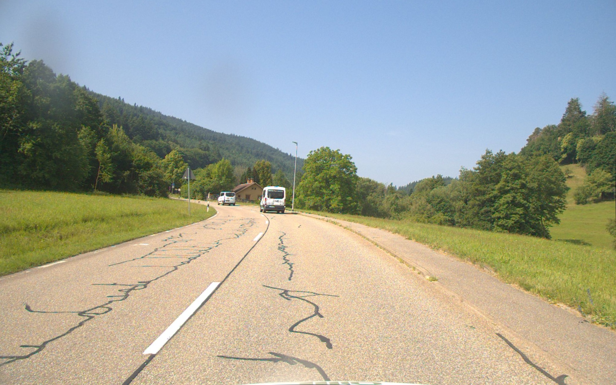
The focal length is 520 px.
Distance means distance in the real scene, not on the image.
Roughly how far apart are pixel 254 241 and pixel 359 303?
9.79 meters

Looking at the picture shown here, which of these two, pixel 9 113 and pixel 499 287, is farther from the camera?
pixel 9 113

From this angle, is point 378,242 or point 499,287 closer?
point 499,287

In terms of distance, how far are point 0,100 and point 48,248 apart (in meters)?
56.3

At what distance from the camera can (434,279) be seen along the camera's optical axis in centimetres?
938

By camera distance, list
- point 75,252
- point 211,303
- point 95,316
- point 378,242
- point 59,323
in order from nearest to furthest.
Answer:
point 59,323 → point 95,316 → point 211,303 → point 75,252 → point 378,242

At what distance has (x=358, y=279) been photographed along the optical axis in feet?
30.5

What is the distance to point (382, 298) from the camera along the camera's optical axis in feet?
25.1

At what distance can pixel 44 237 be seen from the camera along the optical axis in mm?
13677

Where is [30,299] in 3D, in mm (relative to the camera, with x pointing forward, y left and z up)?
(7296, 3974, -1472)

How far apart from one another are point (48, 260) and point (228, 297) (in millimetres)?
5383

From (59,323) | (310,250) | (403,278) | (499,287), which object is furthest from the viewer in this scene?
(310,250)

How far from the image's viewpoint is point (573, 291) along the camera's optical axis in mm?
7889

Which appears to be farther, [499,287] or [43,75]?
[43,75]

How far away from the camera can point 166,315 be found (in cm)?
642

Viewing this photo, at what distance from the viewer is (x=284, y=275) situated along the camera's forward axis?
9719 millimetres

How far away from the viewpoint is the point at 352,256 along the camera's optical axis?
12848mm

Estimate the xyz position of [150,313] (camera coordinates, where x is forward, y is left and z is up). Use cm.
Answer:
(651, 205, -149)

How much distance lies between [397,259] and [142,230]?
34.8ft

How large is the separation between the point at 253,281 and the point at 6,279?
4.21 m

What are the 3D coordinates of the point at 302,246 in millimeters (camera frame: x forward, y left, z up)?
(15189, 305, -1609)

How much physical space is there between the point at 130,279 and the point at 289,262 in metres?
3.64

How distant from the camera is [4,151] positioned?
5948 cm
